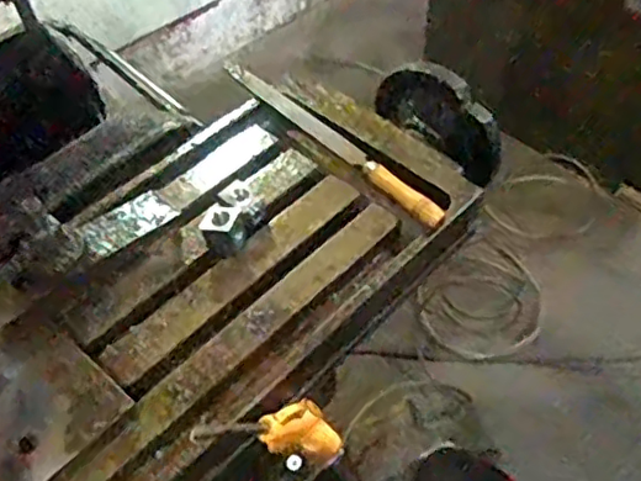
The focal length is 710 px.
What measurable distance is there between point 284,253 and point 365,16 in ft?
6.716

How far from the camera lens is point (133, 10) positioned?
1867mm

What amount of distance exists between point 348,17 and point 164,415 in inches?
84.19

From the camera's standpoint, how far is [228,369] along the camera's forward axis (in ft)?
1.683

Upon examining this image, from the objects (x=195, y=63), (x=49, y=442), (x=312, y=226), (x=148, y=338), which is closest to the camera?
(x=49, y=442)

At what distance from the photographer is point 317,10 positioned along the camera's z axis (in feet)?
7.705

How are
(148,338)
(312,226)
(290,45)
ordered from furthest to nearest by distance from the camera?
(290,45), (312,226), (148,338)

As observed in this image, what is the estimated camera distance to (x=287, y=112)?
0.670 metres

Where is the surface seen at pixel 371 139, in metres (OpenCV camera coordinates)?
(0.048, -0.094, 0.659)

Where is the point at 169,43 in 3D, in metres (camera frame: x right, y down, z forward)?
(-0.429, -0.559, 2.020)

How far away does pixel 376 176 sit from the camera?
2.006ft

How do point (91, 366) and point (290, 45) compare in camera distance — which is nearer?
point (91, 366)

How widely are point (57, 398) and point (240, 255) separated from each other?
174 millimetres

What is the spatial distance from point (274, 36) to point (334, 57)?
0.237 meters

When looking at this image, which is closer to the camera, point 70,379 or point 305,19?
point 70,379

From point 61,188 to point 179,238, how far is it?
11.5cm

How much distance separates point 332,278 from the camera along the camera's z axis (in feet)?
1.831

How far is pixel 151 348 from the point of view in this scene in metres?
0.522

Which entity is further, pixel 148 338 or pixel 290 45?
pixel 290 45

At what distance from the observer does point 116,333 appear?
529 mm

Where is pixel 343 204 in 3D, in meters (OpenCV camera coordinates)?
(0.019, -0.031, 0.603)

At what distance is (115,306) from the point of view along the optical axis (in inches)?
21.44

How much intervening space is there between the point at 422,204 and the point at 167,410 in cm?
26.0
